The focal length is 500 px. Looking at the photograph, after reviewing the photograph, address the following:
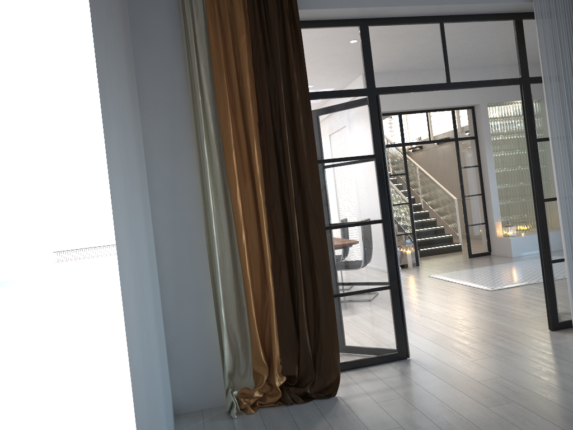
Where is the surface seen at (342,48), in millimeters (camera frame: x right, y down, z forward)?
(435, -1200, 3877)

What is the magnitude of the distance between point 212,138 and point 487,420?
238 centimetres

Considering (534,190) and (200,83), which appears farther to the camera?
(534,190)

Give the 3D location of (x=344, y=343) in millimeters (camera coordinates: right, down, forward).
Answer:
(449, 1086, 3809)

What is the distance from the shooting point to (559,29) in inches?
157

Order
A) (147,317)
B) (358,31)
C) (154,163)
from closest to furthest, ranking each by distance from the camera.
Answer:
1. (147,317)
2. (154,163)
3. (358,31)

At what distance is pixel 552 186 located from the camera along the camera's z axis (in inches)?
166

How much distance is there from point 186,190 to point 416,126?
625 cm

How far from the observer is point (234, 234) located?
3415 millimetres

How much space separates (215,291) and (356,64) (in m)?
2.05

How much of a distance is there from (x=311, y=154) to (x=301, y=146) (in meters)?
0.09

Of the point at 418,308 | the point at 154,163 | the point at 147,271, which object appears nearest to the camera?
the point at 147,271

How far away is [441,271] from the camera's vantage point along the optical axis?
25.5 ft

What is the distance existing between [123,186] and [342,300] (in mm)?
2340

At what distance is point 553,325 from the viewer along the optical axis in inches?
164

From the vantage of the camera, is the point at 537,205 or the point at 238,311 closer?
the point at 238,311

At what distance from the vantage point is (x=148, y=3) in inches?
133

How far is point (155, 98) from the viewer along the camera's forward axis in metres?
3.36

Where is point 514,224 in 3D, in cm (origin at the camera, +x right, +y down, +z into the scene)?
(412, 41, 897)

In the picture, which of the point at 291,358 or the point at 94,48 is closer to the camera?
the point at 94,48

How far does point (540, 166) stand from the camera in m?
4.21

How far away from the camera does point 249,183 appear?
339 cm

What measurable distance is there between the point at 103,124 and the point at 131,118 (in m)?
1.13
